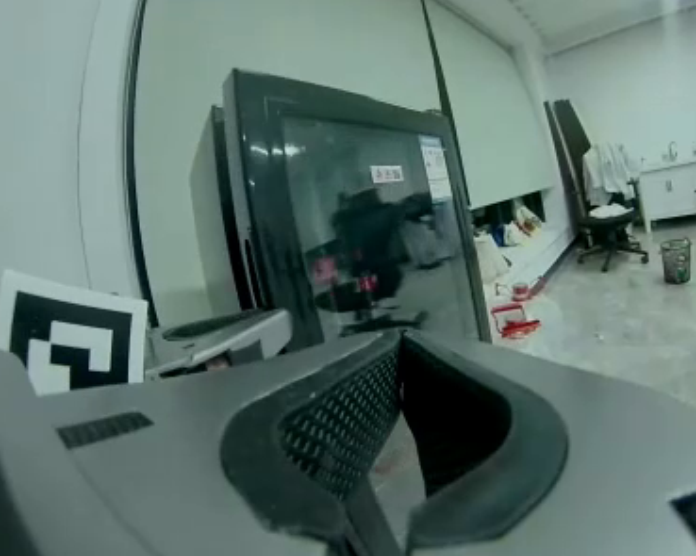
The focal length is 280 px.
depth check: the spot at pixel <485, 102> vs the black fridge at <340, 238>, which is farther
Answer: the spot at pixel <485, 102>
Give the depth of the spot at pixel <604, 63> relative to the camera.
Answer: 83.9 in, roughly.
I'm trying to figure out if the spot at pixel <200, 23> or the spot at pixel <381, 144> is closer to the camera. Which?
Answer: The spot at pixel <381, 144>, by the look of it.
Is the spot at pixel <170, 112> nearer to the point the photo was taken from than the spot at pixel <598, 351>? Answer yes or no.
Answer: yes
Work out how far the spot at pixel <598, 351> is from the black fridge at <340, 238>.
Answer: ~67.1 in
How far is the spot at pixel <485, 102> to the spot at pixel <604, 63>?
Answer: Looks like 102.4 in.
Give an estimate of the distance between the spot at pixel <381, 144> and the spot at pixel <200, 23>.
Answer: Approximately 43.1 in.
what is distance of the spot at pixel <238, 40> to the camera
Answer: Looks like 35.2 in.
